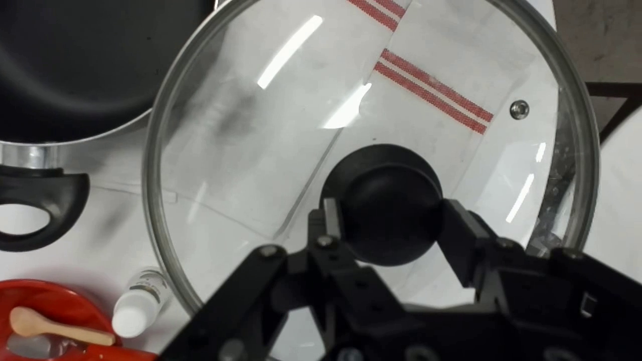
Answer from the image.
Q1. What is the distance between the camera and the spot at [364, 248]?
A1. 6.5 inches

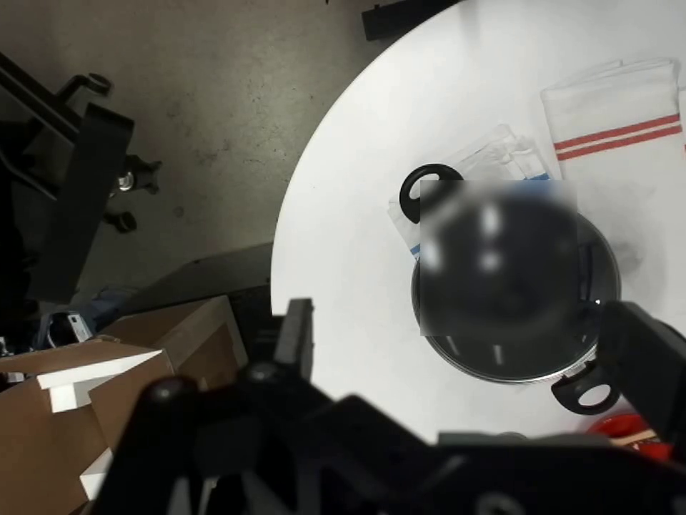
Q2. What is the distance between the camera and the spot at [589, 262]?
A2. 24.2 inches

